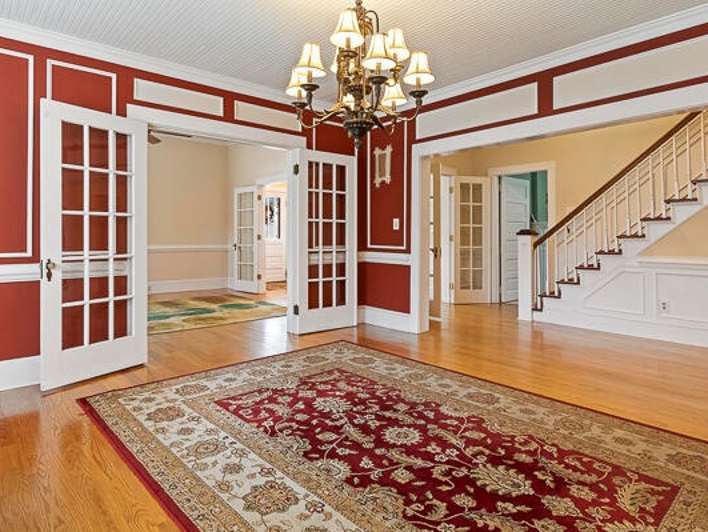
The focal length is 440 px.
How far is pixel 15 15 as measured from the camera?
9.88ft

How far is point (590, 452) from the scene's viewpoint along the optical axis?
2325mm

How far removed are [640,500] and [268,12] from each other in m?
3.53

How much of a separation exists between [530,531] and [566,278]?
16.1ft

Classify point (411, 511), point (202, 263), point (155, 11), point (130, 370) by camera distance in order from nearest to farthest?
point (411, 511), point (155, 11), point (130, 370), point (202, 263)

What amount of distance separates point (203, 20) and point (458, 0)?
1.83 m

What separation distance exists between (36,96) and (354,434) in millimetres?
3400

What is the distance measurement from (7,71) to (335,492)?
367 centimetres

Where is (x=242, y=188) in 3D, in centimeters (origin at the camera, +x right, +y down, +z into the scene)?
(-228, -158, 875)

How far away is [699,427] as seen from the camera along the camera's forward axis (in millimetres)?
2650

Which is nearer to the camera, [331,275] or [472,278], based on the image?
[331,275]

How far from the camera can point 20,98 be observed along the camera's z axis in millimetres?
3191

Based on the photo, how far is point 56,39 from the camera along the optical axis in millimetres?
3292

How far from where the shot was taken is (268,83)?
4.44 m

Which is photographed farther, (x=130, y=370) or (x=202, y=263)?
(x=202, y=263)

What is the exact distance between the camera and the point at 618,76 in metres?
3.38

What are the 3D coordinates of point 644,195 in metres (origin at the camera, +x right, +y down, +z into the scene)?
(3.70, -0.91, 5.56)

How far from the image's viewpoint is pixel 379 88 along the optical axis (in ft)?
7.99

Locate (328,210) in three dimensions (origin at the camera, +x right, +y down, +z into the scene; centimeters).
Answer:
(-31, -69, 530)

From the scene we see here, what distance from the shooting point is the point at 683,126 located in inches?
199

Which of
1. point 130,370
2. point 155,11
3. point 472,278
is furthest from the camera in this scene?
point 472,278

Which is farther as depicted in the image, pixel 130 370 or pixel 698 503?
pixel 130 370

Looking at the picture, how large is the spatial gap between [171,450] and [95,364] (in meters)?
1.56
